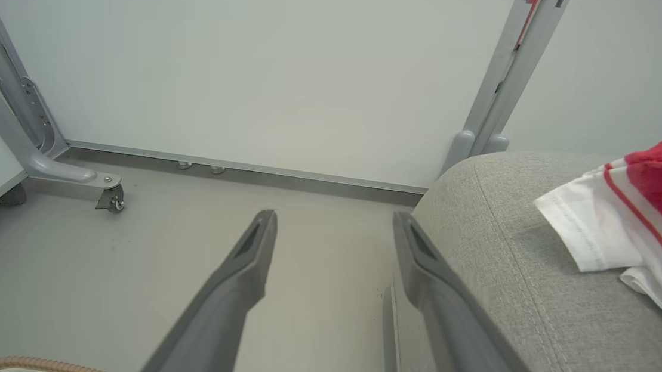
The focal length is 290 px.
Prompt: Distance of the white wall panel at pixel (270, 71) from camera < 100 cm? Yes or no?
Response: Yes.

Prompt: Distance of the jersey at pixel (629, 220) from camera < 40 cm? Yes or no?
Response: Yes.

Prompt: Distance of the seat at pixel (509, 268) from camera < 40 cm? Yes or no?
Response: Yes.

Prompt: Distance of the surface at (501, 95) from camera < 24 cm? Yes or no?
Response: No.

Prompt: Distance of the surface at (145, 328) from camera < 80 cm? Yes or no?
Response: Yes.

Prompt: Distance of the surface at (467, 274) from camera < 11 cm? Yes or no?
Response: No.

